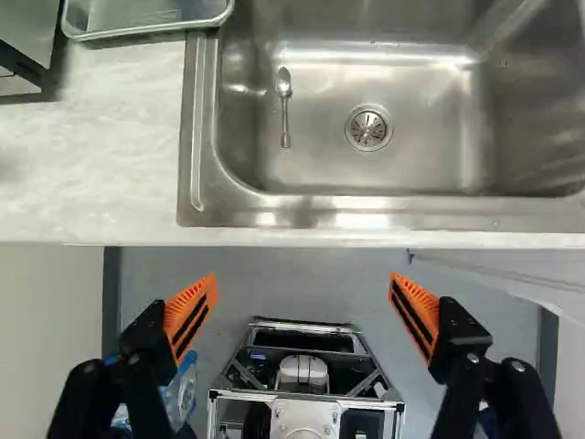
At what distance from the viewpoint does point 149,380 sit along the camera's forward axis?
0.09m

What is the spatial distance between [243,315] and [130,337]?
3.865 ft

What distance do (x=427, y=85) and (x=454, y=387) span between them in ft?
2.11

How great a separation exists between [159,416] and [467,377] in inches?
5.03

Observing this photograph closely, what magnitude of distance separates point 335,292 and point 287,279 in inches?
10.68

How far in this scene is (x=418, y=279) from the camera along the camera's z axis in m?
1.24

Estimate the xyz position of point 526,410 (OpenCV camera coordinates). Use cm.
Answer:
(8.7, 7.0, 7.9)

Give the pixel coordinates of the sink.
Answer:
(366, 220)

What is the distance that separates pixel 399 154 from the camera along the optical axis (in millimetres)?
529

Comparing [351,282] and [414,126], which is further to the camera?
[351,282]

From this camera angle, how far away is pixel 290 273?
3.872 ft

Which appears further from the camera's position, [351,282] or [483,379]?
[351,282]

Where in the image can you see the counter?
[109, 165]

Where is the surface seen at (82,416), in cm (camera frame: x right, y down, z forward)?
(-8.4, 7.3, 8.0)

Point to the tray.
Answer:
(145, 31)

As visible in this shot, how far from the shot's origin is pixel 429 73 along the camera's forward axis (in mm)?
519

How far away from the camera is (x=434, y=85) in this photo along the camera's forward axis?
51.9 centimetres

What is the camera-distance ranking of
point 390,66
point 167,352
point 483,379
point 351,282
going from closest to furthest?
point 483,379, point 167,352, point 390,66, point 351,282

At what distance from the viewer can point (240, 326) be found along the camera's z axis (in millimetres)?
1187

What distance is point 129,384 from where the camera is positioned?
92 millimetres
